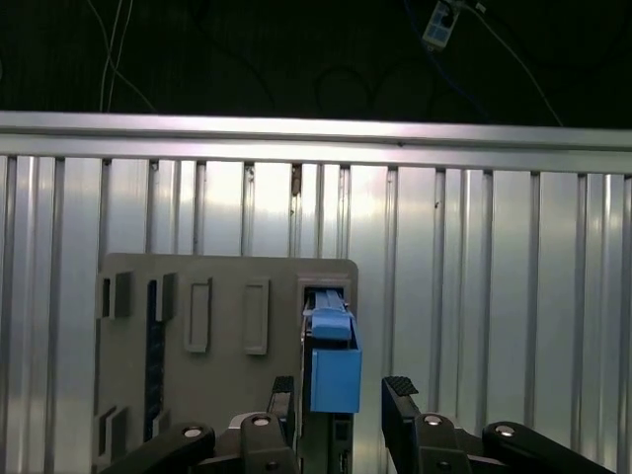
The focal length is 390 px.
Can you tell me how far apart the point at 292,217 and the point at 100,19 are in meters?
1.236

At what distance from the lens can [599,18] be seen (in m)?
1.167

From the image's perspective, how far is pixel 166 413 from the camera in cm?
31.0

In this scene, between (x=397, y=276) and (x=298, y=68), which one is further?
(x=298, y=68)

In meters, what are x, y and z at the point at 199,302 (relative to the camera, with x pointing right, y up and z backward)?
(-0.090, -0.048, -0.310)

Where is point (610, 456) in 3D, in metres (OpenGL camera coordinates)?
(0.248, -0.180, -0.324)

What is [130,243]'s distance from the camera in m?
0.326

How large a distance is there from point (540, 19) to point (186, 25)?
3.488 ft

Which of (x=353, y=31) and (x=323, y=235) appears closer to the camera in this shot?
(x=323, y=235)

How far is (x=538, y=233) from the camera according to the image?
328 millimetres

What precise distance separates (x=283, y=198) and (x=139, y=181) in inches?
4.80

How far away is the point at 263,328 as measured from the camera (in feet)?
1.013

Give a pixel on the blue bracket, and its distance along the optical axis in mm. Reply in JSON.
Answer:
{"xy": [334, 365], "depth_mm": 165}

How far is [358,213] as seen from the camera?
0.327 m

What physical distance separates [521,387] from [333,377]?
0.787 ft

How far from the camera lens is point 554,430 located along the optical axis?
1.066ft

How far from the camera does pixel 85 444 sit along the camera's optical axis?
1.064 ft
